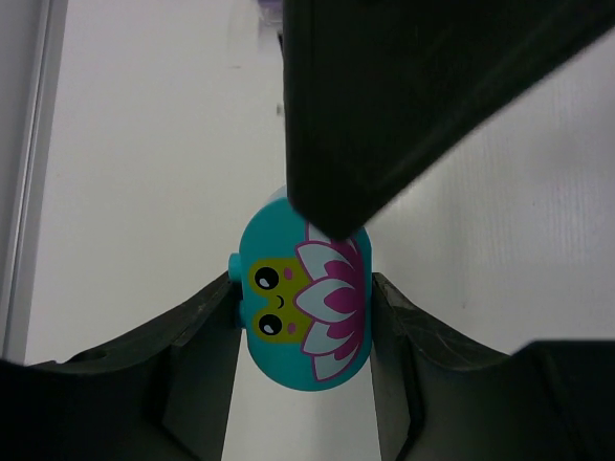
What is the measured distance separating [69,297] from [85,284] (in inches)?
0.84

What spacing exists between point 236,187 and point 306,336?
304mm

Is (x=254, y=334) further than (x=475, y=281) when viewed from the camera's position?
No

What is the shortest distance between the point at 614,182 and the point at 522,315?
0.140 metres

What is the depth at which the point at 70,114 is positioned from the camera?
1.513 ft

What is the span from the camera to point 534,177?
13.94 inches

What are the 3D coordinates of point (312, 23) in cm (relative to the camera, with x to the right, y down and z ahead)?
(0.1, -2.7, 5.4)

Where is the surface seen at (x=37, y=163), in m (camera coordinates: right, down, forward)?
(-0.306, -0.075, 0.469)

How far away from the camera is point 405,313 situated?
101 millimetres

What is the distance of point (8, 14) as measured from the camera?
489 mm

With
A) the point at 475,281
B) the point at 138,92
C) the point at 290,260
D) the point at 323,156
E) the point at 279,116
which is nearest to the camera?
the point at 323,156

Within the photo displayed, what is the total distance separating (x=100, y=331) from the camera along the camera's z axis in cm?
40.9

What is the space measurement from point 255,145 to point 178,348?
13.69 inches

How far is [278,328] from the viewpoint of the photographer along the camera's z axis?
122mm

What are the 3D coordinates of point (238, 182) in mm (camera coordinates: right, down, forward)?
(-68, -47, 407)

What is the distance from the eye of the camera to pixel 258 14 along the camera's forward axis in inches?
17.14

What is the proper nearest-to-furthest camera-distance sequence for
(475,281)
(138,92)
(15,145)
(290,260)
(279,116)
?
(290,260)
(475,281)
(279,116)
(138,92)
(15,145)

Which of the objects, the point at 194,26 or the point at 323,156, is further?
the point at 194,26

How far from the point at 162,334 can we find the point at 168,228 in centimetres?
34.3

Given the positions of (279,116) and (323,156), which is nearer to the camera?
(323,156)

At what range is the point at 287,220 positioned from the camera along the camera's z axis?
0.115 meters

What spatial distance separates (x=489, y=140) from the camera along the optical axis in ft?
1.205

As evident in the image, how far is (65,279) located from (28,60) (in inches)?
11.11
